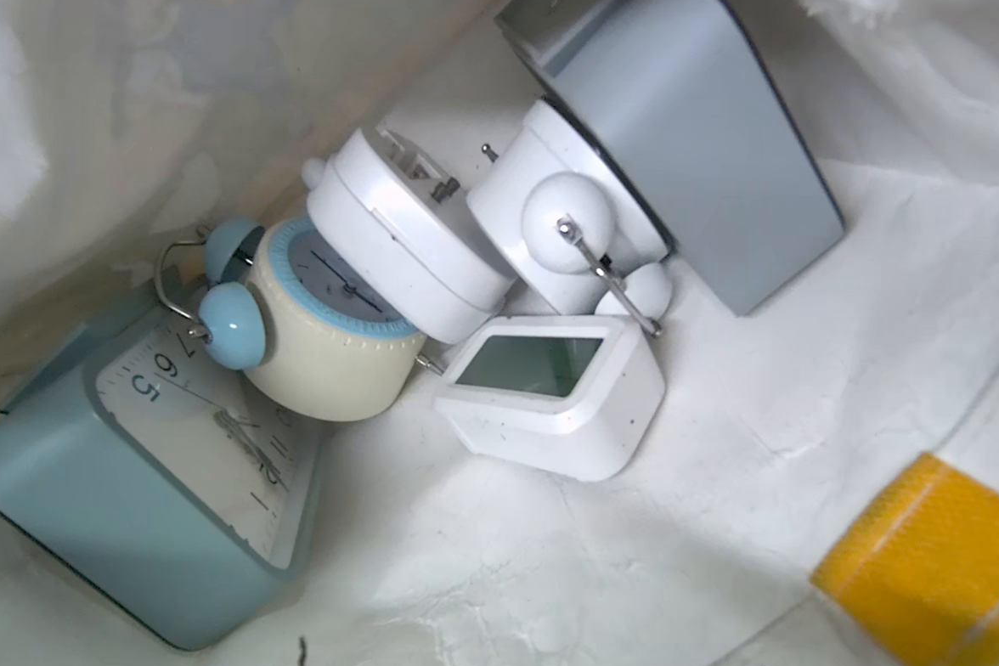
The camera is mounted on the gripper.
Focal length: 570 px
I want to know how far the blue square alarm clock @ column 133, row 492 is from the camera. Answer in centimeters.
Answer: 17.4 centimeters, roughly.
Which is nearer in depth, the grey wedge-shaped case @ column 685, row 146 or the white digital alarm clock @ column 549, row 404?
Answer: The grey wedge-shaped case, by the look of it.
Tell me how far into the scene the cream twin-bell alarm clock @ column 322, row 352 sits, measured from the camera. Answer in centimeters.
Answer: The depth is 23.5 centimeters.
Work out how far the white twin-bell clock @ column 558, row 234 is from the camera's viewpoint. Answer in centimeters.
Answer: Somewhere near 20.0 centimeters.
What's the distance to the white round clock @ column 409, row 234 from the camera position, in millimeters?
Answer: The camera is 222 millimeters from the white round clock @ column 409, row 234.
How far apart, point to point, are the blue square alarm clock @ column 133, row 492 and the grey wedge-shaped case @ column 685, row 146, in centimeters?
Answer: Around 18.8 centimeters.
